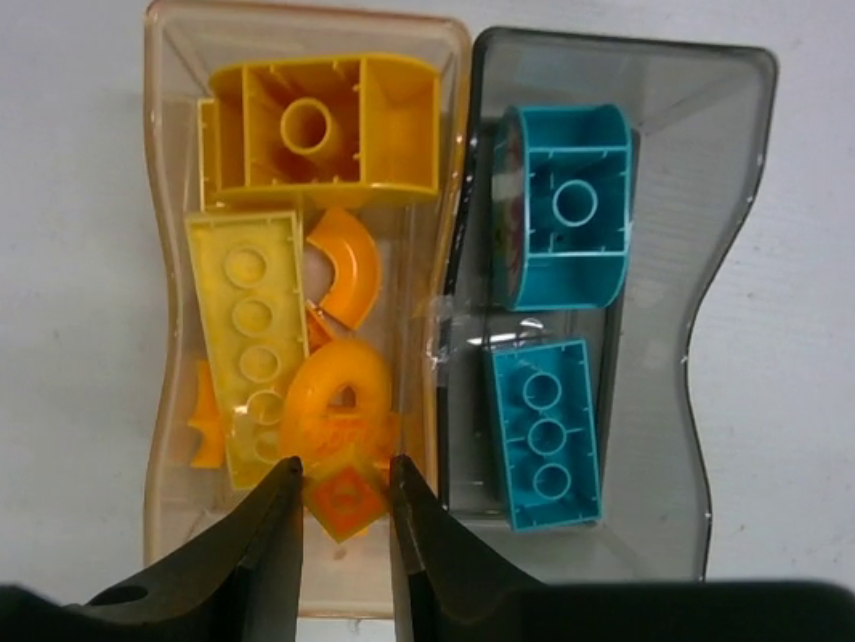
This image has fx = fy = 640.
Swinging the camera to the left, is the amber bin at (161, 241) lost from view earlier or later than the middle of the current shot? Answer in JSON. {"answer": "later"}
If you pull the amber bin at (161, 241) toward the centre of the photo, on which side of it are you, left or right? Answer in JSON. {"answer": "right"}
